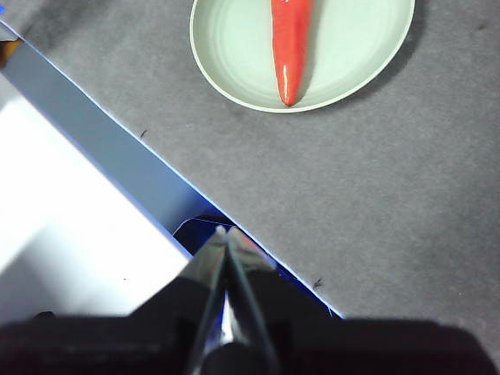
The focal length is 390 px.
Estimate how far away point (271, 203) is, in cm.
34.3
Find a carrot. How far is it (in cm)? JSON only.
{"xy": [291, 23], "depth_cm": 34.0}
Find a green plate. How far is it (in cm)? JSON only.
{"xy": [359, 26], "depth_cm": 35.2}
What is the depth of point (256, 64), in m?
0.38
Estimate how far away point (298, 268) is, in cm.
32.3
